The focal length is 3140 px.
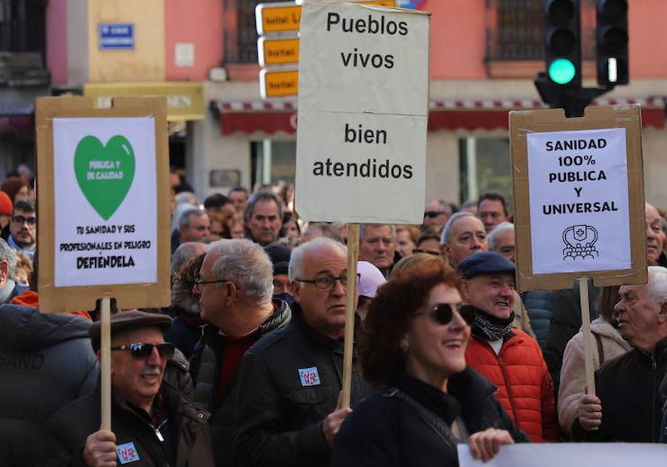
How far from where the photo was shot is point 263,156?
172 ft

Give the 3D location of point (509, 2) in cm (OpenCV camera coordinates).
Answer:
(302, -396, 5391)

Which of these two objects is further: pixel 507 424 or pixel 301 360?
pixel 301 360

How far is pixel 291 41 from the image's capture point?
28898 millimetres

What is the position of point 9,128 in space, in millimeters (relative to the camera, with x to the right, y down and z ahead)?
(-5630, -1818, 54547)

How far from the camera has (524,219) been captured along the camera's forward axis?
12.2 m

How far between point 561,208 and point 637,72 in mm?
43162

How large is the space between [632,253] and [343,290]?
3.80 ft

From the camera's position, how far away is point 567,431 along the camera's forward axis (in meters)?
12.5

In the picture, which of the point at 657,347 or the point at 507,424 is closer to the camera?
the point at 507,424

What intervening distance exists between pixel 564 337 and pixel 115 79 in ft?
122

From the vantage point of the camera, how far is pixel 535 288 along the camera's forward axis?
12.3 meters

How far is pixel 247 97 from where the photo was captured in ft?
171

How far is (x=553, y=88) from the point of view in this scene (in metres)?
25.7

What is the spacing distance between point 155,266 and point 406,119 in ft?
3.48

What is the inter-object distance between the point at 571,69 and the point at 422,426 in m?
17.0

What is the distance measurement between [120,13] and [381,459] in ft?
142

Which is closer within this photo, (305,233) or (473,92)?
(305,233)

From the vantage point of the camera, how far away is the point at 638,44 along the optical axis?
2166 inches

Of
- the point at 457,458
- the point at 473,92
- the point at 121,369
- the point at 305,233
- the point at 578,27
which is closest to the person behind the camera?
the point at 457,458

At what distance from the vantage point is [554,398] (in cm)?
1289

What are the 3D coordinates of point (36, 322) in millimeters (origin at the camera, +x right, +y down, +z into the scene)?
(-1093, 327, 11558)

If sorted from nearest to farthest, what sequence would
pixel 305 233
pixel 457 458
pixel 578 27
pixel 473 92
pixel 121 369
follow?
pixel 457 458 < pixel 121 369 < pixel 305 233 < pixel 578 27 < pixel 473 92
